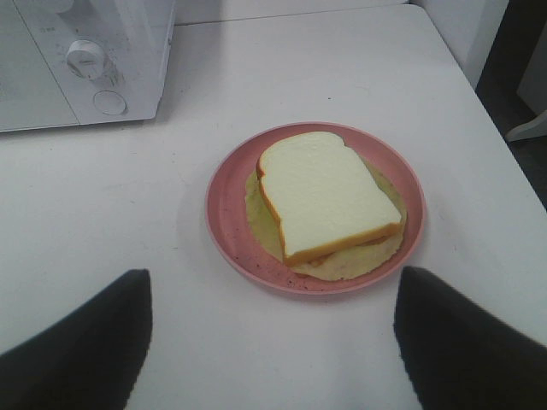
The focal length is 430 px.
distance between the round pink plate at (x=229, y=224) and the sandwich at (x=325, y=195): 103 millimetres
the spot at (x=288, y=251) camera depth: 351 millimetres
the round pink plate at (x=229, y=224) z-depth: 422 millimetres
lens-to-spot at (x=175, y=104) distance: 562 millimetres
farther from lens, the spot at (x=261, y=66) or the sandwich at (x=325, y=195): The spot at (x=261, y=66)
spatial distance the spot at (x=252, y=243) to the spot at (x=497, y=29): 412 millimetres
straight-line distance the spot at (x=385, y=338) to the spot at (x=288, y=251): 106 millimetres
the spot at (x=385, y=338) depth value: 349 millimetres
